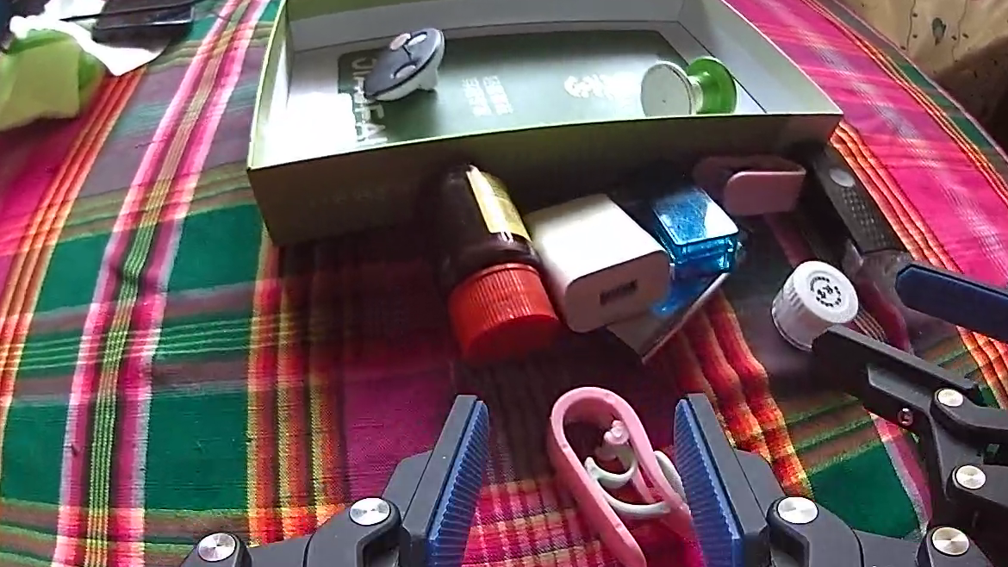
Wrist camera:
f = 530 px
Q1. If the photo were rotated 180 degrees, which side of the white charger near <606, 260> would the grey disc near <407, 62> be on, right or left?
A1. Right.

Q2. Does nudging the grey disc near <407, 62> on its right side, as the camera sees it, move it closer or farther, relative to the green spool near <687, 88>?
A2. Farther.

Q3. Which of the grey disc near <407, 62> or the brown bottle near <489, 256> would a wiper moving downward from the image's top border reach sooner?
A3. The grey disc.

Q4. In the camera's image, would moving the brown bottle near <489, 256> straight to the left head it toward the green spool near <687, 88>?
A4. No.

